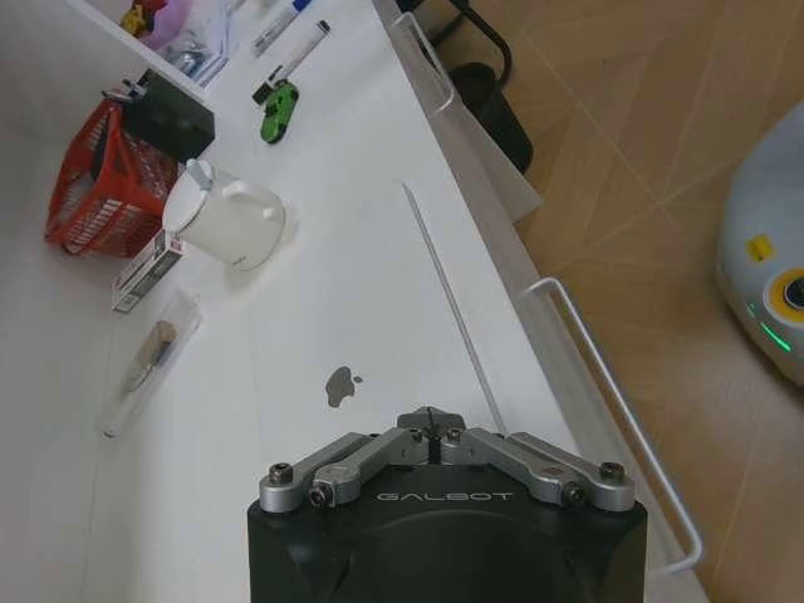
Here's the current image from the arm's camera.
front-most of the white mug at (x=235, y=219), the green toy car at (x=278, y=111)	The white mug.
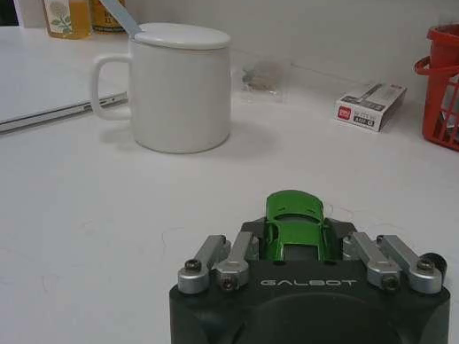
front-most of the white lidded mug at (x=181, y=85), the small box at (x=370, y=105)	The white lidded mug.
